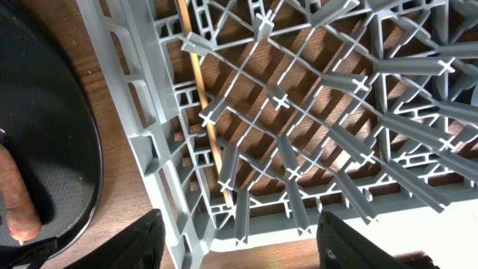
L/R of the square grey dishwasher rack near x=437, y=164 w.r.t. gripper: right
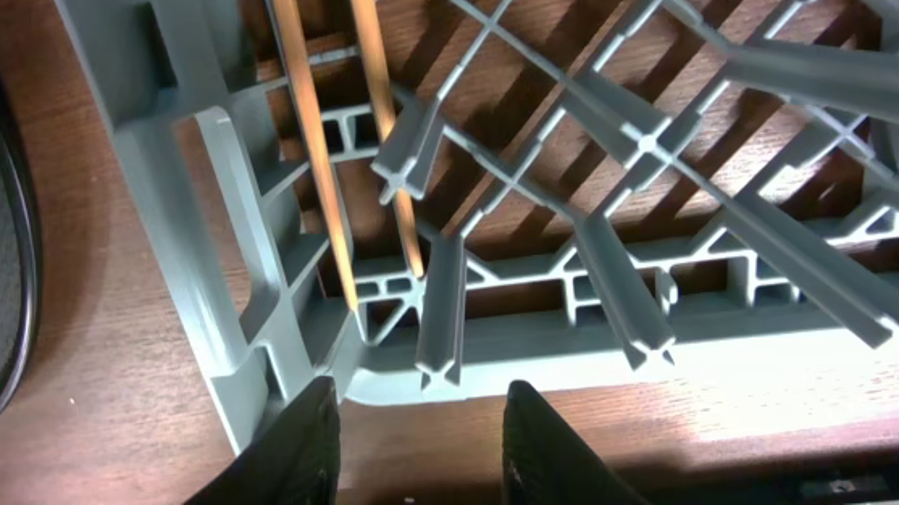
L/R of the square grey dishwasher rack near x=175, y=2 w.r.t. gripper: left
